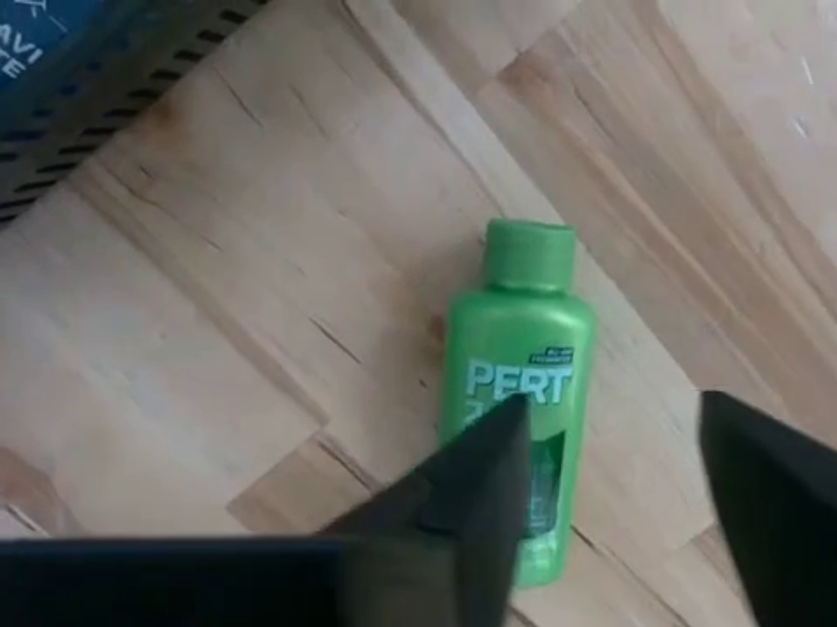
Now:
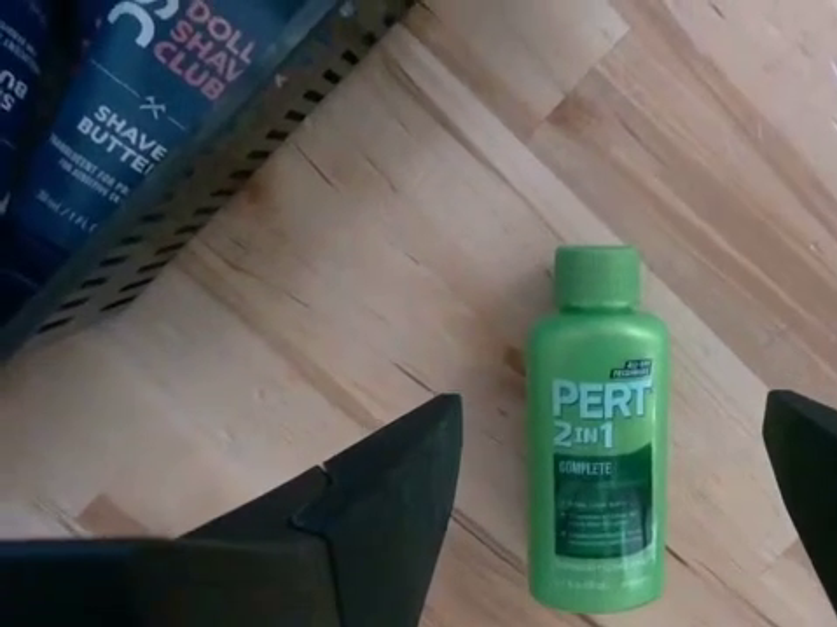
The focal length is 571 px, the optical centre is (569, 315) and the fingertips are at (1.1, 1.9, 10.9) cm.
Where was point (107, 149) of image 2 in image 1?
out of view
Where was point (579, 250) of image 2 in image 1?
[515, 226]
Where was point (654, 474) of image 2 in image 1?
[565, 461]
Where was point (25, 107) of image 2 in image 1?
out of view
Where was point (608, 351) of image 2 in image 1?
[531, 336]
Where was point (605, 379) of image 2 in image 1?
[523, 364]
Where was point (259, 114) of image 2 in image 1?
[162, 30]
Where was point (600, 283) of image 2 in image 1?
[532, 264]
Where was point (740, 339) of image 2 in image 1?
[670, 332]
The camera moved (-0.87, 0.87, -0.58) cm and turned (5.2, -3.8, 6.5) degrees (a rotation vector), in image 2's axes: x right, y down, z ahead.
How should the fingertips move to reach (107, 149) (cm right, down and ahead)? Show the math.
Match in image 1: out of view, so can't triangulate
Depth by eye ~ 13.0 cm
Right of the camera ~ -10.7 cm
Down from the camera ~ -3.8 cm
Offset = (right, down, depth) - fingertips = (-10.7, -3.8, 13.0) - (1.1, 1.9, 10.9) = (-11.8, -5.7, 2.1) cm
Is that point where the fingertips would close? no
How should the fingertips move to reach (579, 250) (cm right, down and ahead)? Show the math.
Match in image 1: (515, 226)
Lens distortion: small
Corrected for the turn = (515, 226) rotated by (-5.2, 3.8, -6.5) degrees = (547, 283)
Parallax in y = 283 - 250 = 33 px
Pixels from centre = 283 - 315 = -32 px
Depth = (focal length * move down - pixels from centre * move ahead) / parallax = (571 * 0.87 - (-32) * (-0.58)) / 33 = (496.77 - 18.56) / 33 = 478.21 / 33 = 14.5 cm
Right of the camera = (x - centre x) * depth / focal length = (579 - 569) * 14.5 / 571 = 0.3 cm
Down from the camera = (y - centre y) * depth / focal length = (250 - 315) * 14.5 / 571 = -1.7 cm
Offset = (right, down, depth) - fingertips = (0.3, -1.7, 14.5) - (1.1, 1.9, 10.9) = (-0.8, -3.6, 3.6) cm
Is that point where the fingertips would close? no
